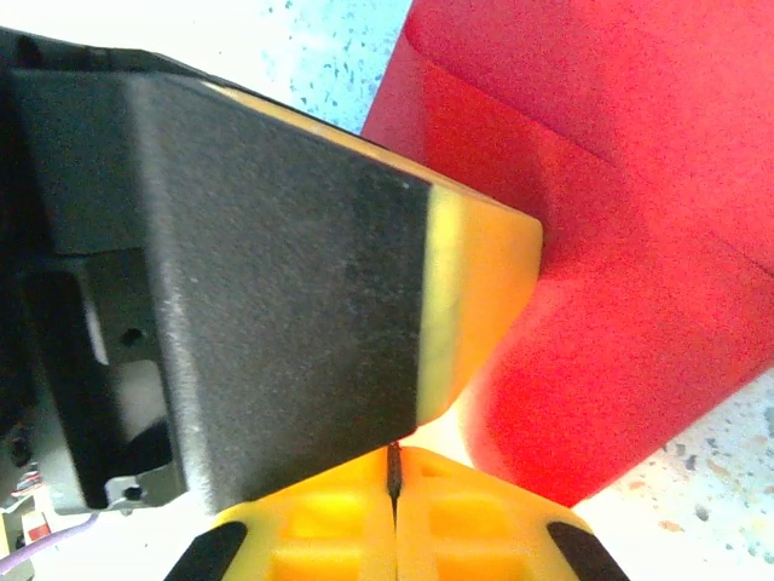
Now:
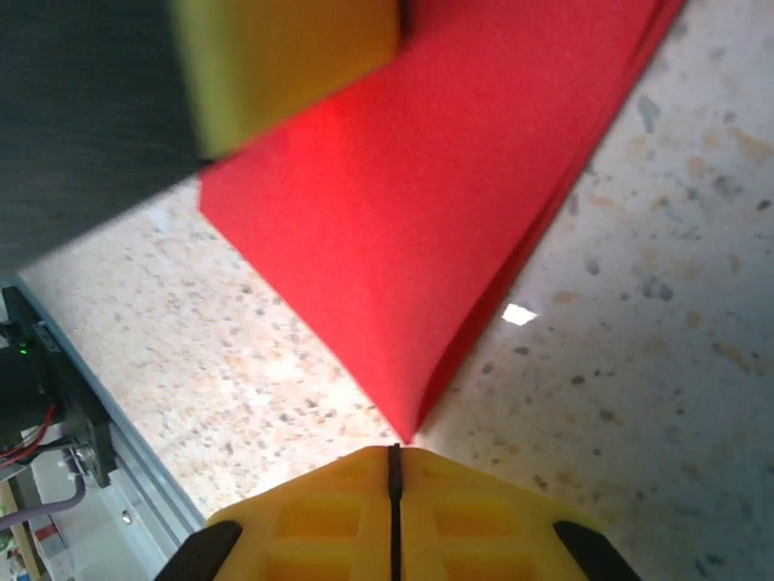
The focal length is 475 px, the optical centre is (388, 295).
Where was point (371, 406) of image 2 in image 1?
hidden
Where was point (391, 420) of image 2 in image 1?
hidden
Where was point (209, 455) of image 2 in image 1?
hidden
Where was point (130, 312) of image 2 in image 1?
hidden
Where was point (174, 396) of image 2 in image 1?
hidden
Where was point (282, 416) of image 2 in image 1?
hidden
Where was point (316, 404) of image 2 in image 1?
hidden
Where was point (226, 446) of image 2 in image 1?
hidden
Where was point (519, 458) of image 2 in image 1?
out of view
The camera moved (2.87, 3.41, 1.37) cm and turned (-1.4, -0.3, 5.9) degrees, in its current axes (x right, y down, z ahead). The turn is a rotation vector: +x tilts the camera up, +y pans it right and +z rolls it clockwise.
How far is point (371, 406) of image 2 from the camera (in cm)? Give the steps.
Match in image 1: hidden, so can't triangulate
Depth by eye ~ 11.1 cm
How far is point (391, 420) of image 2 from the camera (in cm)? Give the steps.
Match in image 1: hidden, so can't triangulate
Depth by eye ~ 10.7 cm
